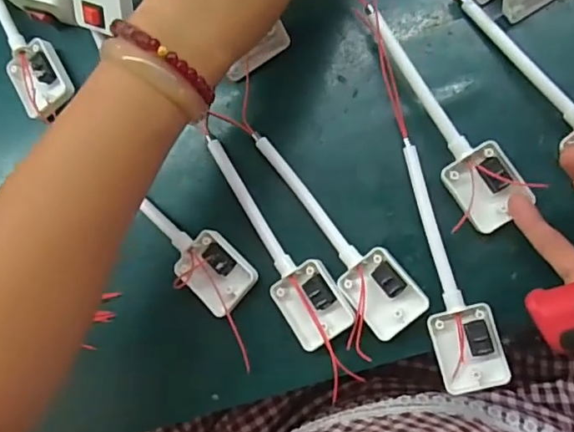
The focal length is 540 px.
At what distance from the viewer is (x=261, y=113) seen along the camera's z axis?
14.36 inches

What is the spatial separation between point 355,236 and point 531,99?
5.43 inches

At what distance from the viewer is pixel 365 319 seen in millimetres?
330

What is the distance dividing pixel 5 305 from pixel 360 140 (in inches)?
8.85

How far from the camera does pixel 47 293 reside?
0.26 meters

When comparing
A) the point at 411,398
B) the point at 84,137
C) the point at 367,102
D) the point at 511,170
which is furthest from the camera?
the point at 411,398

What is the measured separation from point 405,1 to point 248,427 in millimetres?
330

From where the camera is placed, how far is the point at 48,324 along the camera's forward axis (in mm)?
260

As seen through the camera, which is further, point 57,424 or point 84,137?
point 57,424

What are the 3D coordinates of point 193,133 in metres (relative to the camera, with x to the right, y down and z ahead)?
(-0.064, -0.057, 0.371)

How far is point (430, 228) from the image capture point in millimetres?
334

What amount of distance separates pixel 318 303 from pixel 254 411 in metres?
0.14

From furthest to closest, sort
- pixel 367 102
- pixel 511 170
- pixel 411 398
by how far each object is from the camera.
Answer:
pixel 411 398 > pixel 367 102 > pixel 511 170

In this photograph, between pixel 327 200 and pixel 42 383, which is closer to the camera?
pixel 42 383

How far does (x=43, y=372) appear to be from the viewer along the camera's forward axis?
26.1cm

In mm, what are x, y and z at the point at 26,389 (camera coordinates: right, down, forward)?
(-122, 81, 252)

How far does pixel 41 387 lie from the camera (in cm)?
26.0

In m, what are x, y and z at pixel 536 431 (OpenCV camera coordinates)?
(0.176, 0.152, 0.382)

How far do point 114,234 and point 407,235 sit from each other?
6.93 inches

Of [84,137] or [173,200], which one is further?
[173,200]

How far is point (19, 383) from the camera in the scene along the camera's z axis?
0.818 feet

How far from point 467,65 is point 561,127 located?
6.9 centimetres

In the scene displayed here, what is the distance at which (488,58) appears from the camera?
345 millimetres
